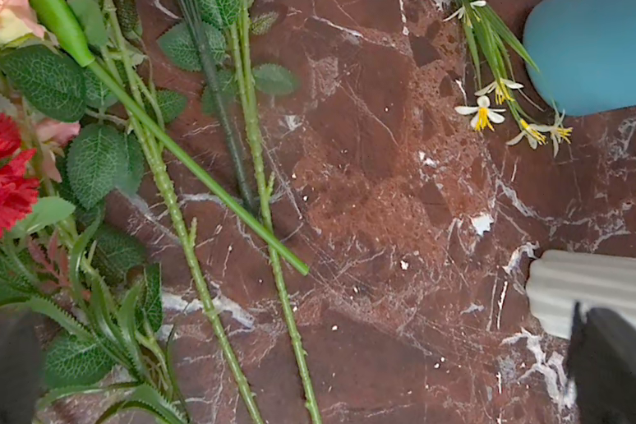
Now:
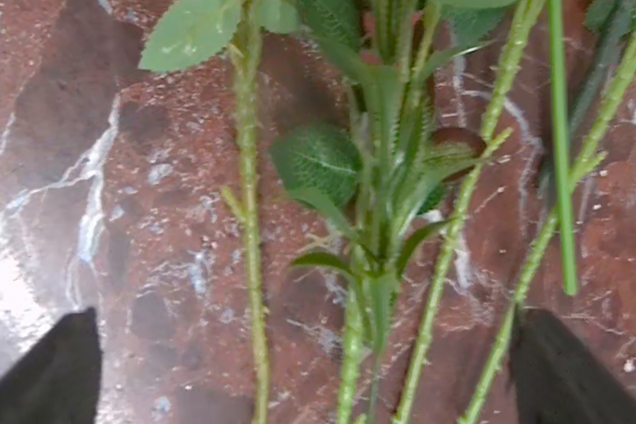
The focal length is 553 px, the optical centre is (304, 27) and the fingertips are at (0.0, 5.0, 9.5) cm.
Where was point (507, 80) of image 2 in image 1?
[170, 195]
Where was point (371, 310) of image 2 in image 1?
[163, 410]
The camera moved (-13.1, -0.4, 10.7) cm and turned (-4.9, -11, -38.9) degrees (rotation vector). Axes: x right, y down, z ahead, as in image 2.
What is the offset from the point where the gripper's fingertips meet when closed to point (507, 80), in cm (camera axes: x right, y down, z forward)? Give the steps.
Match in image 1: (170, 195)
Lens distortion: small
With the camera's turn undone = (170, 195) rotated by (4.9, 11, 38.9) degrees = (216, 62)
Disparity in x = 216 - 507 = -291 px
Pixels from centre = 216 - 304 = -88 px
Depth = (focal length * move right - pixels from centre * move ahead) / disparity = (553 * (-13.1) - (-88) * 10.7) / (-291) = (-7244.3 - (-941.6)) / (-291) = -6302.7 / (-291) = 21.7 cm
Right of the camera = (x - centre x) * depth / focal length = (507 - 304) * 21.7 / 553 = 8.0 cm
Down from the camera = (y - centre y) * depth / focal length = (80 - 27) * 21.7 / 553 = 2.1 cm
From the fingertips = (right, down, depth) - fingertips = (8.0, 2.1, 21.7) - (0.0, 5.0, 9.5) = (8.0, -2.9, 12.2) cm
Between the fingers? no
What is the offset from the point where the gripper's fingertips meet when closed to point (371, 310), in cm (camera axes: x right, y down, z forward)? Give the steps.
Match in image 1: (163, 410)
Lens distortion: small
With the camera's turn undone = (163, 410) rotated by (4.9, 11, 38.9) degrees = (97, 206)
Disparity in x = 97 - 371 = -274 px
Pixels from centre = 97 - 304 = -207 px
Depth = (focal length * move right - pixels from centre * move ahead) / disparity = (553 * (-13.1) - (-207) * 10.7) / (-274) = (-7244.3 - (-2214.9)) / (-274) = -5029.4 / (-274) = 18.4 cm
Right of the camera ≈ 2.3 cm
Down from the camera ≈ 8.8 cm
From the fingertips = (right, down, depth) - fingertips = (2.3, 8.8, 18.4) - (0.0, 5.0, 9.5) = (2.3, 3.8, 8.9) cm
Between the fingers? no
